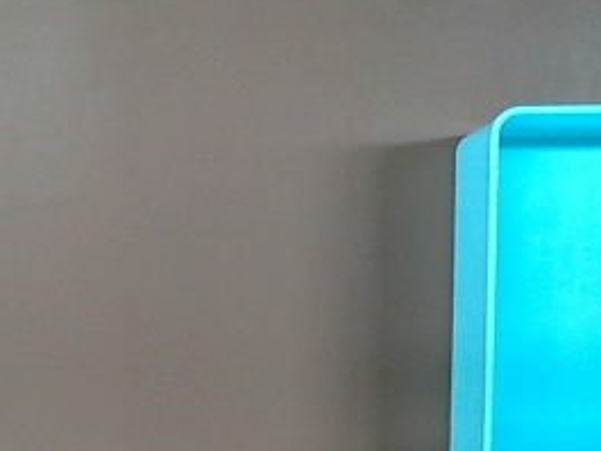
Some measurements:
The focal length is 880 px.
- camera to the bin seen at (468, 411) distance pls
Give it in mm.
= 518
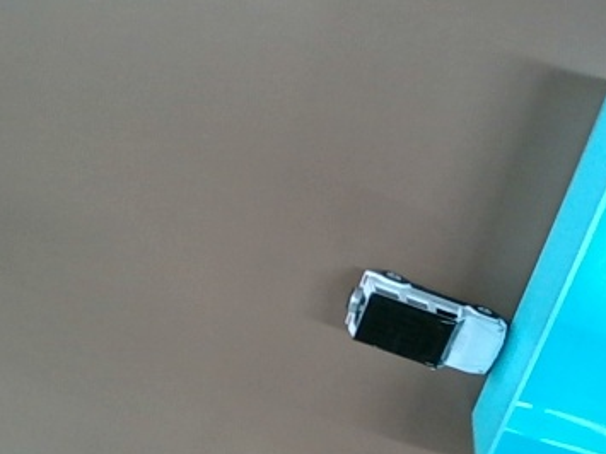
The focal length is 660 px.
- camera to the bin seen at (547, 297) distance pls
Give it in mm.
= 421
